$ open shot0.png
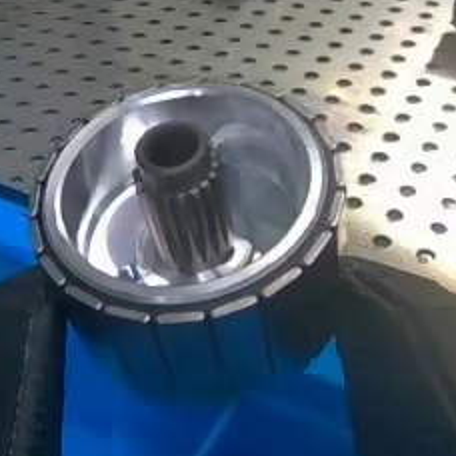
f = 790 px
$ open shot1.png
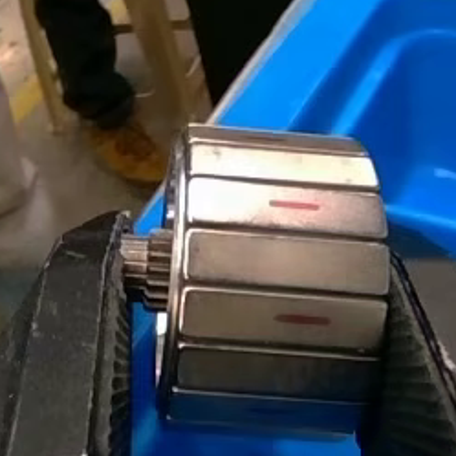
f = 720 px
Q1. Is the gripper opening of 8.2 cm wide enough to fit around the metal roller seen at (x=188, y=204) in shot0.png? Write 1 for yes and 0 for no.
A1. 1

